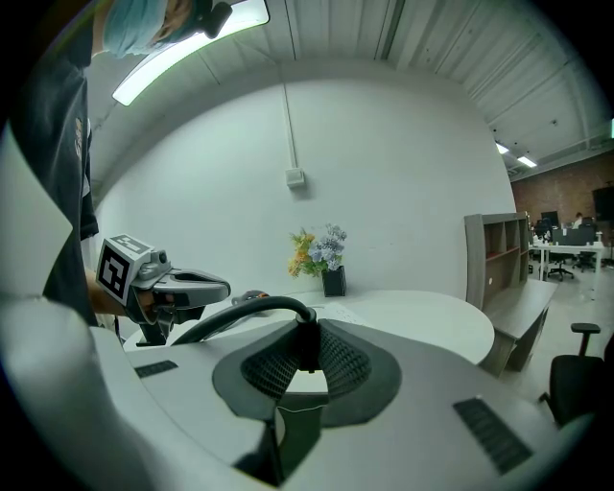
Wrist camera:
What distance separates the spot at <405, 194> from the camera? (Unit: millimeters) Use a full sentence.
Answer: Measured from the camera, the spot at <405, 194> is 699 mm away.
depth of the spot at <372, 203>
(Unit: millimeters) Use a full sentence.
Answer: In camera coordinates, the spot at <372, 203> has a depth of 711 mm.
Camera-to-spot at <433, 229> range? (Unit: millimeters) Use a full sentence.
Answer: The z-distance from the camera to the spot at <433, 229> is 694 mm.
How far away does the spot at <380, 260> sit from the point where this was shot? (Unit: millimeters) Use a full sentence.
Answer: From the lens, the spot at <380, 260> is about 716 mm away.
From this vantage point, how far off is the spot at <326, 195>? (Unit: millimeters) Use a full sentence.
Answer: Relative to the camera, the spot at <326, 195> sits at a depth of 723 mm.
